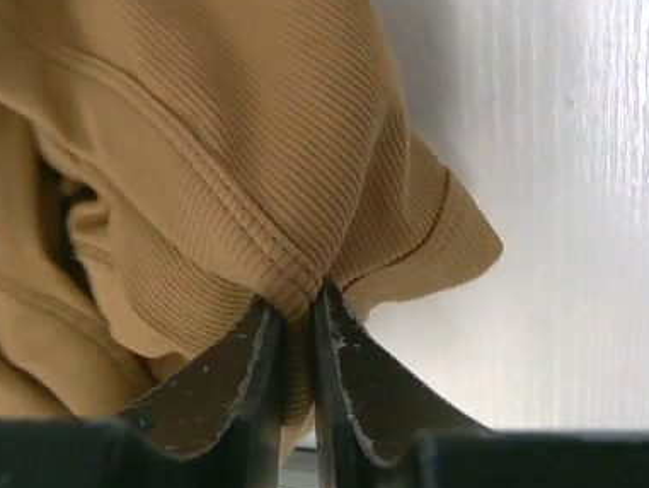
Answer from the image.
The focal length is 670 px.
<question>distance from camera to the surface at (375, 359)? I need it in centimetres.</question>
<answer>10.0</answer>
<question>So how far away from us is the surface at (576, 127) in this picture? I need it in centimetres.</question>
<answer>17.7</answer>
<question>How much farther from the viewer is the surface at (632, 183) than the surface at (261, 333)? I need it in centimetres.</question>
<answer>7.0</answer>
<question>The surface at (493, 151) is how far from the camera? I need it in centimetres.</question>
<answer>18.6</answer>
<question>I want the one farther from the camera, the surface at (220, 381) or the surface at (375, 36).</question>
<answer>surface at (375, 36)</answer>
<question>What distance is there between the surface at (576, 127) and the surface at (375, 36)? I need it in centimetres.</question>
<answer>6.8</answer>
